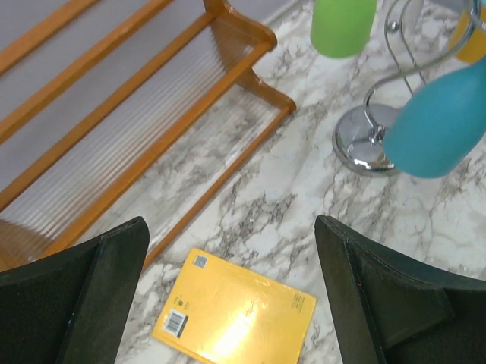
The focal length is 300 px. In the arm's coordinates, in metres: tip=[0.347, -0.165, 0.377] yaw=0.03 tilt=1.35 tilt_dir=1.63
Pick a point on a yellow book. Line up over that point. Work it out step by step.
Yellow book: at (226, 314)
Spot straight below the gripper: (270, 298)
Offset right in the image ≈ -0.068 m
Offset up in the image ≈ -0.020 m
Image right, in the arm's axes = (cos(yaw), sin(yaw)) = (cos(0.03), sin(0.03)) = (1.000, 0.030)
Image up, in the arm's axes = (-sin(yaw), cos(yaw)) = (-0.030, 1.000)
Move = offset right × image right + offset up × image up = -0.068 × (1.000, 0.030) + (-0.020) × (-0.030, 1.000) = (-0.067, -0.022) m
Goal = tip + move = (0.347, -0.165) + (-0.067, -0.022) = (0.280, -0.187) m
Distance to move = √((-0.067)² + (-0.022)²) = 0.071 m
Lined up before moving (within 0.02 m)? 0.071 ≥ 0.02, so no
